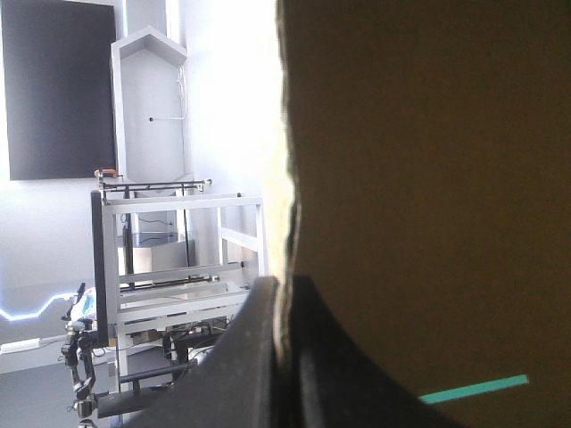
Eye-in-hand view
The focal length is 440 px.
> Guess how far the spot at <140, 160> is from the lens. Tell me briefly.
Estimated at 3.68m.
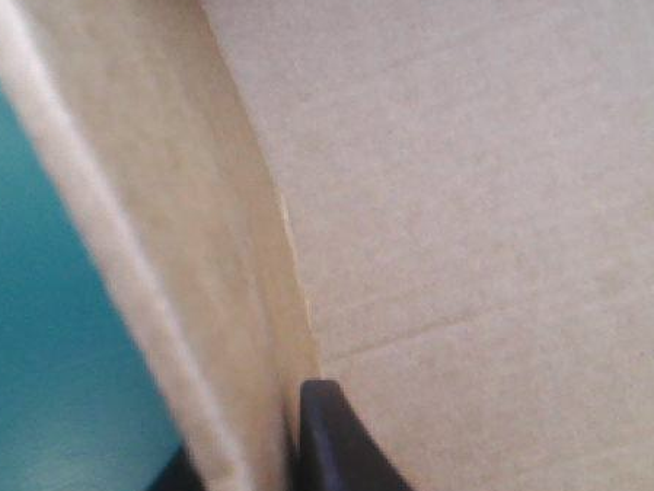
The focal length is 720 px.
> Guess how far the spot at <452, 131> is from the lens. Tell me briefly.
Estimated at 0.28m.
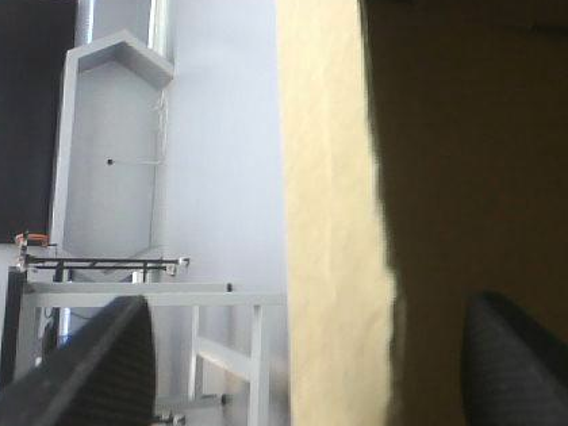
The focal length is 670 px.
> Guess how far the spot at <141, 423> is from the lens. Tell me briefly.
Estimated at 0.12m.
